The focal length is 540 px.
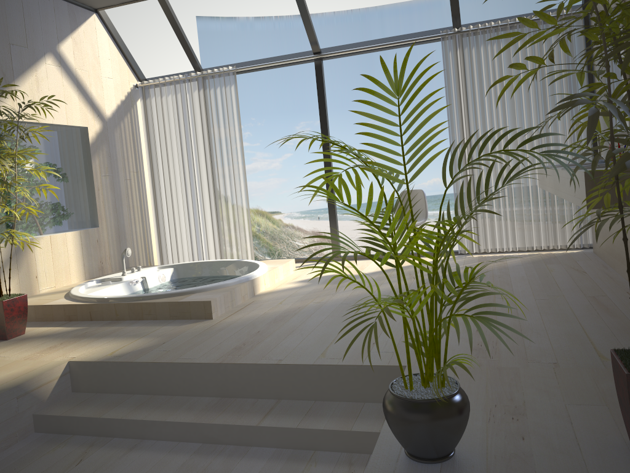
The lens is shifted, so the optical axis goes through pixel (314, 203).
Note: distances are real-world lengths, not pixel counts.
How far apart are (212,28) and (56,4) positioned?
409 inches

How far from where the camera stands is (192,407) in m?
2.60

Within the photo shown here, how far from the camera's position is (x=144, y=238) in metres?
5.95

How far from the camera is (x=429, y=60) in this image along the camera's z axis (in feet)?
49.6

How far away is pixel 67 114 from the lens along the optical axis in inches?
197

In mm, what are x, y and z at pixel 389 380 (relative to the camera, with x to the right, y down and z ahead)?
(333, 784, 2423)

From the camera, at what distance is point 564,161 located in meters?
4.80

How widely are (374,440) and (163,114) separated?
461cm

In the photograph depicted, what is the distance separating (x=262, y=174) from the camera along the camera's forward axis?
1541cm

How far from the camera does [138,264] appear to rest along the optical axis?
229 inches

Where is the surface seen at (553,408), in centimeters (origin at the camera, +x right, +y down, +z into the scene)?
(82, 70, 187)

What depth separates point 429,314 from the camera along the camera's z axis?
160 cm

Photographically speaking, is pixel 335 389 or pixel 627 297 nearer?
pixel 335 389

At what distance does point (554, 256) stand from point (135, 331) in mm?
3441

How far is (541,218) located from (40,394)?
4137 mm

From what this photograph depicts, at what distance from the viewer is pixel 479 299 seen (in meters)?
3.46

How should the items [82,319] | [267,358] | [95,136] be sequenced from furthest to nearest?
1. [95,136]
2. [82,319]
3. [267,358]

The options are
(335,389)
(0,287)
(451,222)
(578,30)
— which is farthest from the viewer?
(578,30)

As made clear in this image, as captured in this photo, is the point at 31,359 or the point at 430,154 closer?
the point at 31,359

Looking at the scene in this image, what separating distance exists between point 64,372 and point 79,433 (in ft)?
1.37

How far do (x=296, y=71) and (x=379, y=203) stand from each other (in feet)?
47.7

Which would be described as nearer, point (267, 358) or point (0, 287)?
point (267, 358)

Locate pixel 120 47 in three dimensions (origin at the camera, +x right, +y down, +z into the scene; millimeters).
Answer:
(-2060, -1656, 5763)
